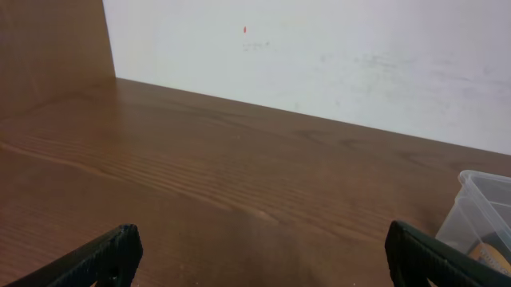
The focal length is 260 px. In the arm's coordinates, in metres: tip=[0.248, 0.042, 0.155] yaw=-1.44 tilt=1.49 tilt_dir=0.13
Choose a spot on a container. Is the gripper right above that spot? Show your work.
Container: at (474, 231)
Going straight down, the gripper lands: below the picture
Gap right in the picture ≈ 0.214 m
Gap up in the picture ≈ 0.099 m
Picture right, in the arm's axes = (cos(yaw), sin(yaw)) = (cos(-1.44), sin(-1.44)) = (0.130, -0.991)
Picture up, in the arm's axes = (-sin(yaw), cos(yaw)) = (0.991, 0.130)
Move = gap right × picture right + gap up × picture up = 0.214 × (0.130, -0.991) + 0.099 × (0.991, 0.130) = (0.126, -0.199) m
New position = tip + move = (0.248, 0.042) + (0.126, -0.199) = (0.374, -0.157) m
Distance to move = √(0.126² + (-0.199)²) = 0.236 m
Lined up (within 0.02 m)? 0.236 ≥ 0.02, so no
